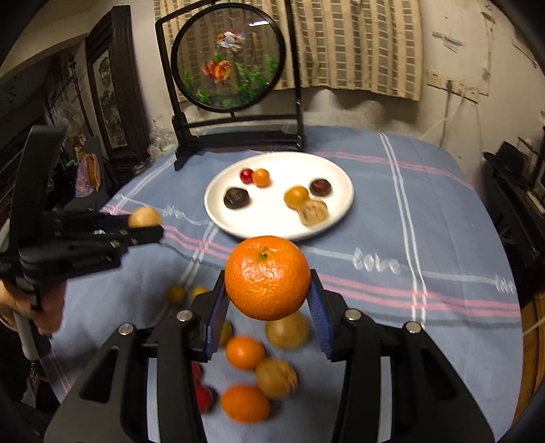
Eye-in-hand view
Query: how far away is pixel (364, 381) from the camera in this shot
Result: Around 4.3 centimeters
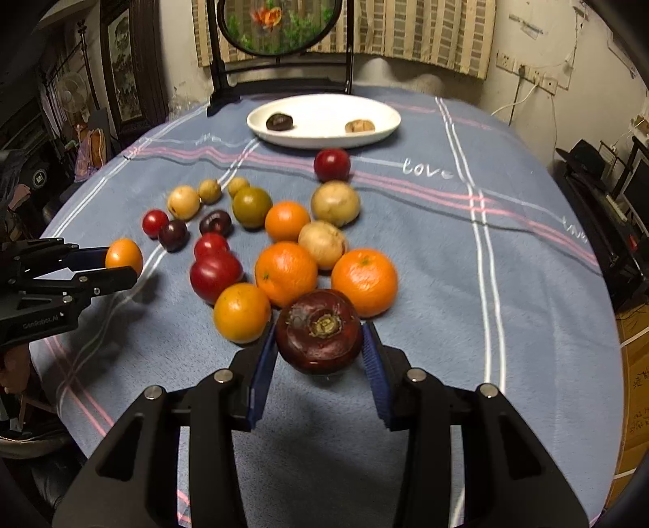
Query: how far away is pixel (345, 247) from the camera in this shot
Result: Around 18.2 centimeters
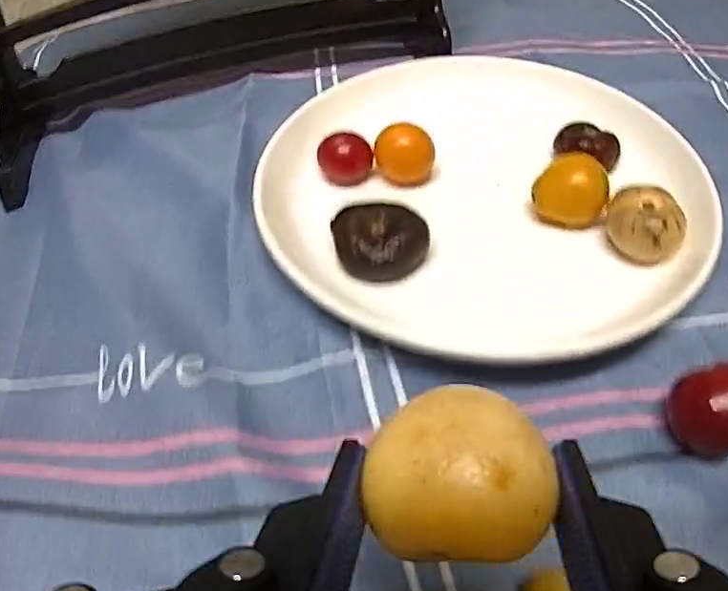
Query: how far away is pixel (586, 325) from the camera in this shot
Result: Around 26.4 centimeters
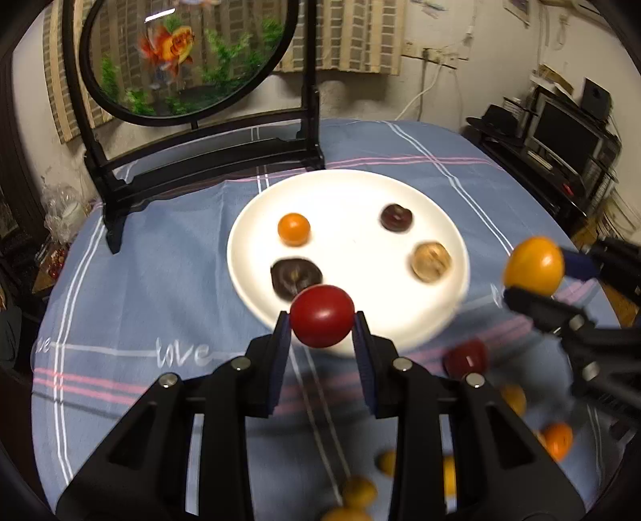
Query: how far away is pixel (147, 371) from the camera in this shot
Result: Around 17.1 centimeters
